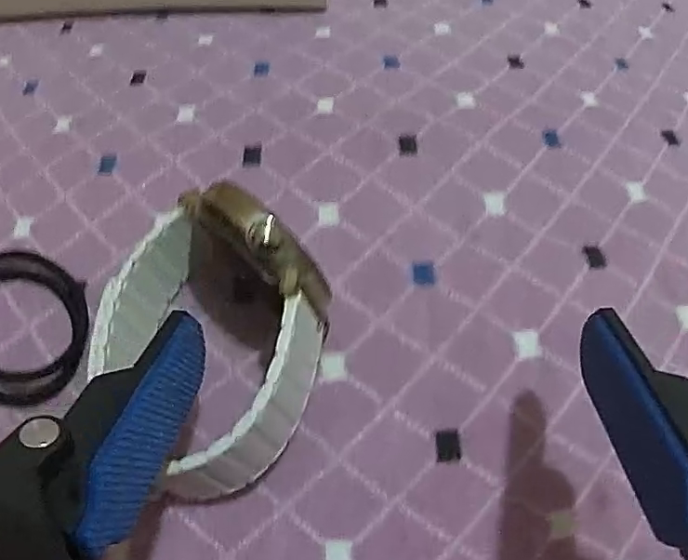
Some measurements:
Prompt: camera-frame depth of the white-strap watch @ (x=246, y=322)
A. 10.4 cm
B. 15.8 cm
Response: B

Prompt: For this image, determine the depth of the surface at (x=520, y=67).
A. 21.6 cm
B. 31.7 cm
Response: A

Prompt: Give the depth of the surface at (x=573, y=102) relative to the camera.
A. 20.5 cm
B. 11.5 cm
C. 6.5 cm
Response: A

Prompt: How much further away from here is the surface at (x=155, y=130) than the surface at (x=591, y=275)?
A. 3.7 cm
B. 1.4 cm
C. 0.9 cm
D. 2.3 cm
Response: A

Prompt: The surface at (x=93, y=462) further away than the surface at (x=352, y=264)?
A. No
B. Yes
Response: A

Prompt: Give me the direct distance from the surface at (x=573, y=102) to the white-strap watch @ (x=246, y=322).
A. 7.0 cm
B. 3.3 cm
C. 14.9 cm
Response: C

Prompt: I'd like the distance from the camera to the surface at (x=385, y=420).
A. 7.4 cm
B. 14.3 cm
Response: B

